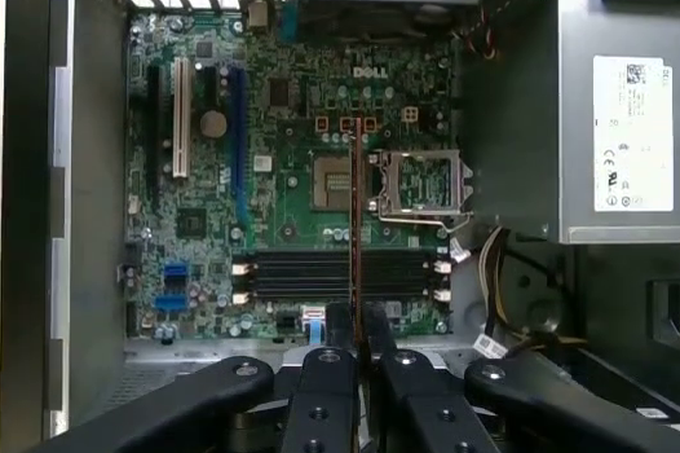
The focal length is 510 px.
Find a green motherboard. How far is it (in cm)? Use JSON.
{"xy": [260, 189], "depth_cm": 38.8}
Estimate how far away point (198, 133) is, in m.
0.384
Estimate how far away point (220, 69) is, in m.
0.374
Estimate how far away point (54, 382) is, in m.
0.229
